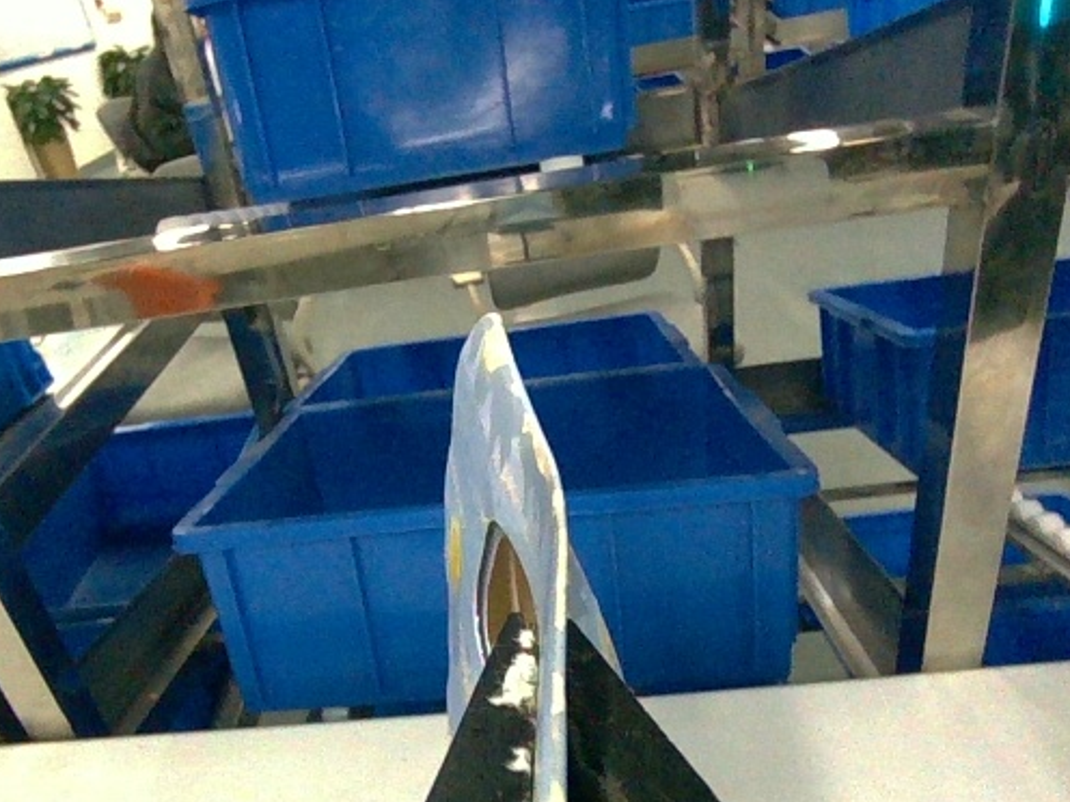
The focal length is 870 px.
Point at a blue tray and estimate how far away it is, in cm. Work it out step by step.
Location: (451, 54)
Opposite edges: (225, 92), (623, 26)
Apparent size = sqrt((623 - 225)^2 + (92 - 26)^2) = 403 px
Actual size: about 31.9 cm
Depth = focal length * actual size / apparent size = 870 * 31.9 / 403 = 68.9 cm
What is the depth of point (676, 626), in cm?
64.6
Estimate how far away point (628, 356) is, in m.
1.165
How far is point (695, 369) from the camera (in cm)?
90.7
